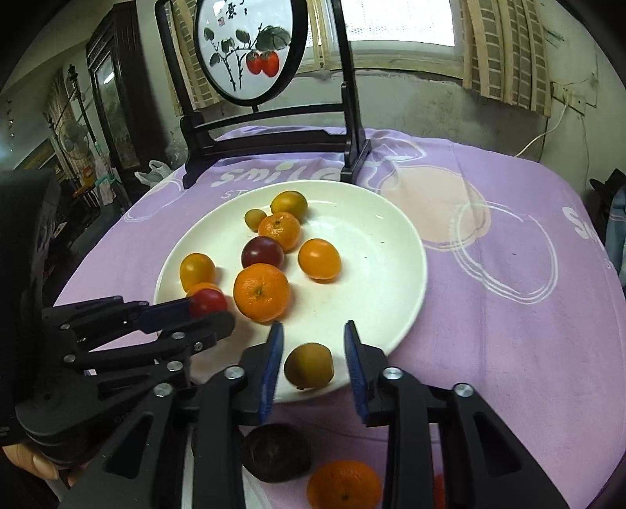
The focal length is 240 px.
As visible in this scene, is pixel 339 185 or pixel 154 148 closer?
pixel 339 185

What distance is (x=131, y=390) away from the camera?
61 millimetres

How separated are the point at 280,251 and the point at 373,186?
176 millimetres

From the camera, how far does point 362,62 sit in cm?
64.6

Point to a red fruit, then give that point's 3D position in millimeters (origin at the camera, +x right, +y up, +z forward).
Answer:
(207, 301), at (-76, -25, 160)

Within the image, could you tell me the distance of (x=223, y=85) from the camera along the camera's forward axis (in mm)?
341

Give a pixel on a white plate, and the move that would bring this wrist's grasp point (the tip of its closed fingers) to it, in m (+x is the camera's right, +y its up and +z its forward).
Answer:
[371,274], offset (0.050, 0.030, 0.082)

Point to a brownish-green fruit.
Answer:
(310,367)

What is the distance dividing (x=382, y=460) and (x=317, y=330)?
0.112 metres

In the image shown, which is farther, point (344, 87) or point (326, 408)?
point (344, 87)

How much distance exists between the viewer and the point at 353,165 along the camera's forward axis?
32.3 centimetres

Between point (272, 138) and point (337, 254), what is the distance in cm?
29.8

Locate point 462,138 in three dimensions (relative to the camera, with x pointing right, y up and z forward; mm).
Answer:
(583, 505, 716)

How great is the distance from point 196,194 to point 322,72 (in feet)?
2.505

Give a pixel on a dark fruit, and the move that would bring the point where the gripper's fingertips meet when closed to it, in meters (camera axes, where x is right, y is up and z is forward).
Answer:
(275, 452), offset (-0.025, -0.078, -0.014)

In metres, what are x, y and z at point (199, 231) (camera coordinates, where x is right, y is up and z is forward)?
(-0.137, 0.042, 0.265)

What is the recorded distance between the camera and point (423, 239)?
23.6cm

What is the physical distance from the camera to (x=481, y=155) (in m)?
0.321

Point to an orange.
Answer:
(344,486)

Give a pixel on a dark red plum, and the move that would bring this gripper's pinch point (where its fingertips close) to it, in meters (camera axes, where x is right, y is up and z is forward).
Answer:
(261, 252), offset (-0.046, 0.049, 0.076)

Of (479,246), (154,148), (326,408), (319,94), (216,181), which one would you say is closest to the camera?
(326,408)

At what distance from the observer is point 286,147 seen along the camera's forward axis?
0.382 metres

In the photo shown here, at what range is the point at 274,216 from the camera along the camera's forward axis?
23.9 centimetres
